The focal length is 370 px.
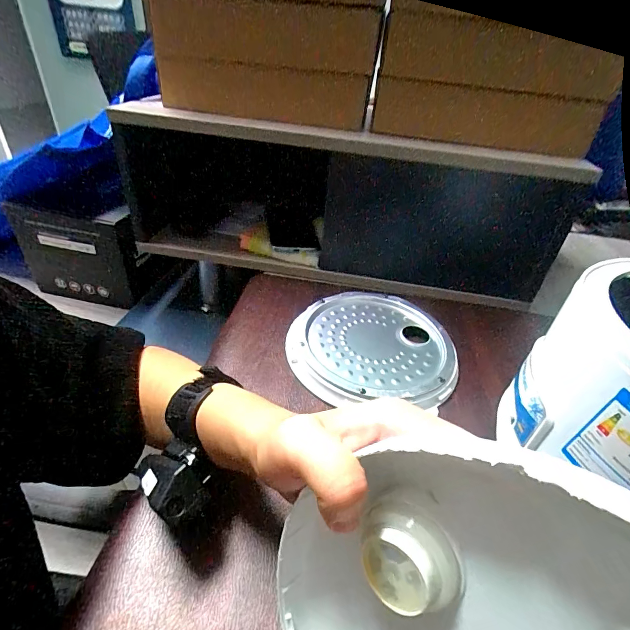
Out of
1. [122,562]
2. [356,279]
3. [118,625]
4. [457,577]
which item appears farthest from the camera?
[356,279]

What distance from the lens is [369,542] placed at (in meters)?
0.16

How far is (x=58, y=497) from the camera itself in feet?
1.27

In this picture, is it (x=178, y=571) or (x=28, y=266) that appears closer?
(x=178, y=571)

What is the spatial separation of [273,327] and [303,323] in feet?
0.15

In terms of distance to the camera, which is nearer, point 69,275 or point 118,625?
point 118,625

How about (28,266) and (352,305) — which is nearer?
(352,305)

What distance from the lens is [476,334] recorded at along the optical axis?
0.57 m

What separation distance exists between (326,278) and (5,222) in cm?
53.2

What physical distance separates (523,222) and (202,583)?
1.744 ft

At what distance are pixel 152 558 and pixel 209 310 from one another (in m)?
0.44

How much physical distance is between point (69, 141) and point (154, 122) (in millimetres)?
231

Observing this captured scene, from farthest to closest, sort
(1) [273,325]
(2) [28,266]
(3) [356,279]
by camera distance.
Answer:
(2) [28,266], (3) [356,279], (1) [273,325]

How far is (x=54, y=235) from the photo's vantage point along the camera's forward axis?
1.993ft

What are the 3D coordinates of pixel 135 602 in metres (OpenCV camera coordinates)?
(-0.116, 0.187, 0.241)

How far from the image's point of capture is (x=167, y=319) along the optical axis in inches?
26.67

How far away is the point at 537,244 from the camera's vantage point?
507mm

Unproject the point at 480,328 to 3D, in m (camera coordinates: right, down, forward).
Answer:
(0.253, 0.021, 0.566)

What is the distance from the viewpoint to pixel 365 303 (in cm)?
50.0

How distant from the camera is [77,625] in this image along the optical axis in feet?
0.76

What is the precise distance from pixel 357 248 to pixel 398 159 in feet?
0.44

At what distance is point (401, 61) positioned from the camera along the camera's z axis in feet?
1.49

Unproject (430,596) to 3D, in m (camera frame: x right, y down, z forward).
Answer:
(0.045, 0.110, 0.146)
